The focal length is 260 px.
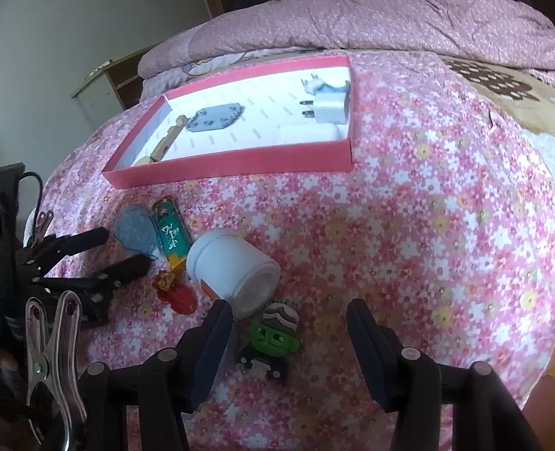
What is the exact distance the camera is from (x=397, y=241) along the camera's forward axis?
0.147 meters

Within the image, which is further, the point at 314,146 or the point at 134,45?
the point at 134,45

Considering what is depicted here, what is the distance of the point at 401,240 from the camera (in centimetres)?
14.7

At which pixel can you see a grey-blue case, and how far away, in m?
(215, 118), 0.275 m

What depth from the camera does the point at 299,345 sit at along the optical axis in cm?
12.8

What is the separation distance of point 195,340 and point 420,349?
11.2 centimetres

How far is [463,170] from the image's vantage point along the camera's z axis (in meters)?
0.146

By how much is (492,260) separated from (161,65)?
1.073 metres

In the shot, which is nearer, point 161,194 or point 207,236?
point 207,236

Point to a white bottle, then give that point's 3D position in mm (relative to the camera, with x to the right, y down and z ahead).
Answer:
[231, 271], at (-23, 23, 128)

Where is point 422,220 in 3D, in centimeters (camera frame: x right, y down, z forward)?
(9.4, -0.4, 14.8)

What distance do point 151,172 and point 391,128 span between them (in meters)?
0.228

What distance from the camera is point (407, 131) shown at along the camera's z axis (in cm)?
18.0

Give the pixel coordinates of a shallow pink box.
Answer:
(228, 166)

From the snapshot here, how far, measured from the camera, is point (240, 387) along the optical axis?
12.6 centimetres

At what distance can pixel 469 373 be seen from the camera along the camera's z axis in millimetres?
56

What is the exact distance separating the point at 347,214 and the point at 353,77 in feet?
0.635

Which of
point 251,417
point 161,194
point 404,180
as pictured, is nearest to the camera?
point 251,417

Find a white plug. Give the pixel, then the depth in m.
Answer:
(327,110), 0.207 m

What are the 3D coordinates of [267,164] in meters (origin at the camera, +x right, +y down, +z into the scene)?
(-0.008, -0.048, 0.200)

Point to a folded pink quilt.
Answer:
[374,20]

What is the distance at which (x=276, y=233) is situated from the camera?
0.177m
